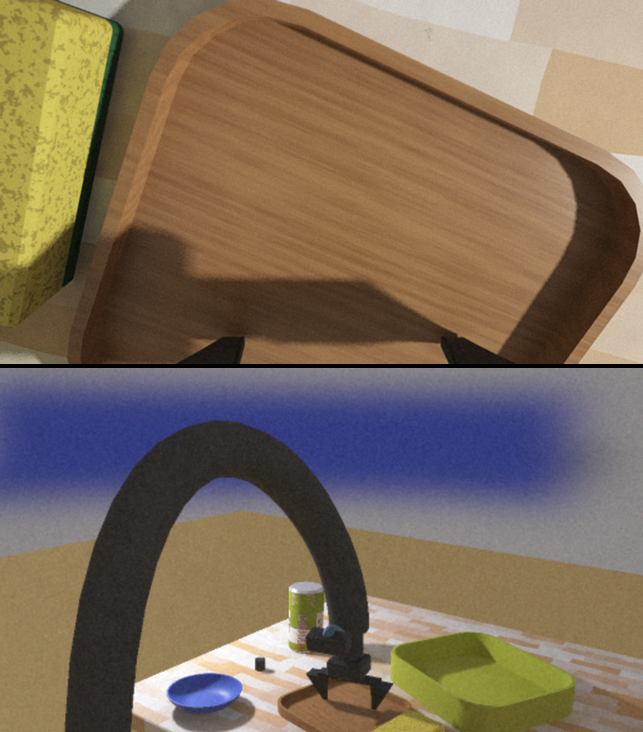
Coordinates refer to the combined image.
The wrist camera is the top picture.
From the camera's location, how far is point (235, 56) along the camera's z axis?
123 millimetres

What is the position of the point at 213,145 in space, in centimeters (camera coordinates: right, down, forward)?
(-3.6, -1.2, 13.1)

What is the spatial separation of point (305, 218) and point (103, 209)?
71mm

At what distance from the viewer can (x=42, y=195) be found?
0.110 metres

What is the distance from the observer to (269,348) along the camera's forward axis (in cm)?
15.2

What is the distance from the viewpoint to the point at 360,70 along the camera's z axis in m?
0.124

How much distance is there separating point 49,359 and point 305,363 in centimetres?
10.2

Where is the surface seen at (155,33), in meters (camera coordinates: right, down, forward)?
(-0.052, -0.047, 0.124)

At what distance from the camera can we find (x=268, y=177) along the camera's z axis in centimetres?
13.3

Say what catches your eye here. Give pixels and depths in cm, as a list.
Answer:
- tray [348, 210]: 13.6 cm

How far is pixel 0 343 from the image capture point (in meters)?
0.156

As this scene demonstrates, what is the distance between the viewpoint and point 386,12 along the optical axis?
0.400 ft

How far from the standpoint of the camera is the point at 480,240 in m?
0.139

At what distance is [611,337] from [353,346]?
99 mm
